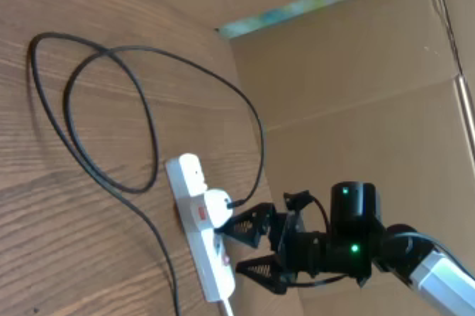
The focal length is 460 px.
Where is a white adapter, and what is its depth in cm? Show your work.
Position in the image: (204, 201)
Edges: (188, 155), (231, 293)
Apparent size = sqrt((231 - 188)^2 + (293 - 155)^2) = 145 px
Actual size ≈ 20.2 cm
Depth = focal length * actual size / apparent size = 460 * 20.2 / 145 = 64.1 cm
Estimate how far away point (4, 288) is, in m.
0.349
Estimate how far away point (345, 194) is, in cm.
64.5
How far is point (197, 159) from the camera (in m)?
0.657
